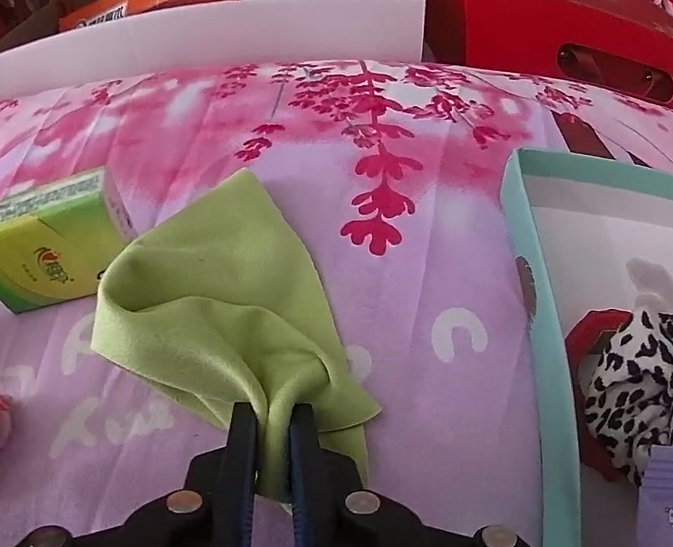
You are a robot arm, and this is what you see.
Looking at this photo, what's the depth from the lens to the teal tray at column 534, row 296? 5.5 inches
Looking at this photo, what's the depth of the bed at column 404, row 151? 8.3 inches
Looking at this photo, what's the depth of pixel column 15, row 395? 5.0 inches
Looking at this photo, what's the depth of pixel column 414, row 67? 10.7 inches
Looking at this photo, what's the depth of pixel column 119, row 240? 5.7 inches
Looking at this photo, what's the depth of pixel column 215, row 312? 5.1 inches
